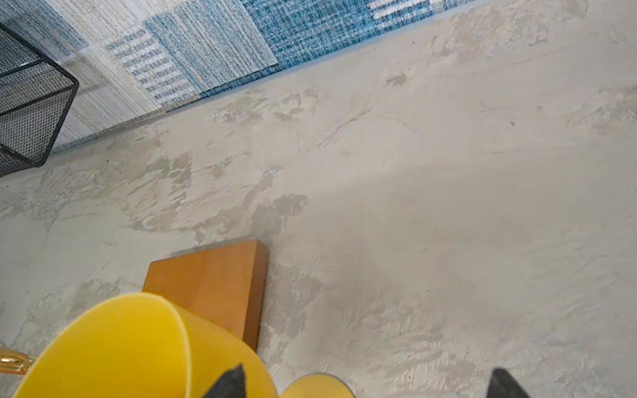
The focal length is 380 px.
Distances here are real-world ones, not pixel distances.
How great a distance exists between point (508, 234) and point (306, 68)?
0.309m

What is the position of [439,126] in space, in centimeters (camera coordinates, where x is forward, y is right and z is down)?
(33.8, 11.2, -6.3)

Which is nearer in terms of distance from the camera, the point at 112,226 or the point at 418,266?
the point at 418,266

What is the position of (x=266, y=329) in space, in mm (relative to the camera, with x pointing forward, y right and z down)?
(324, -40, 98)

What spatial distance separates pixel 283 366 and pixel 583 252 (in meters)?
0.226

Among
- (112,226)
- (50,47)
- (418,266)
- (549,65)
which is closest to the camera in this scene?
(418,266)

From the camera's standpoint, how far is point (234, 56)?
52.1 cm

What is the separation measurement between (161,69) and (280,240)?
0.327 m

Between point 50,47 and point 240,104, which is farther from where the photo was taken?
point 50,47

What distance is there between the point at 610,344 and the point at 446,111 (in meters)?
0.212

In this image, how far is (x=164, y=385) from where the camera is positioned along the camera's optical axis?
0.630ft

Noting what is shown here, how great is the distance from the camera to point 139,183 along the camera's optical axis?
0.511 m

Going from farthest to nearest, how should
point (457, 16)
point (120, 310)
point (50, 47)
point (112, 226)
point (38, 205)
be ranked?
point (38, 205), point (50, 47), point (112, 226), point (457, 16), point (120, 310)

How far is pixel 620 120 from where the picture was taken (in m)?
0.263

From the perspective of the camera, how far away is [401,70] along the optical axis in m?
0.395

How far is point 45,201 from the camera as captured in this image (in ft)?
1.950

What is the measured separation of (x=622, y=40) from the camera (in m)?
0.292

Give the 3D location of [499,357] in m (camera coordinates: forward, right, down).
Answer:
(0.234, 0.115, 0.093)

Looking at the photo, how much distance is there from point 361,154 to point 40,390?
0.889ft

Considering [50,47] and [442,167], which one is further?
[50,47]

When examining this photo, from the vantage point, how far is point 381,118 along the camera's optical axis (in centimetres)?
37.5

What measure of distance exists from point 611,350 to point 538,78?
0.212m

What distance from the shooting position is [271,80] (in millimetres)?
491
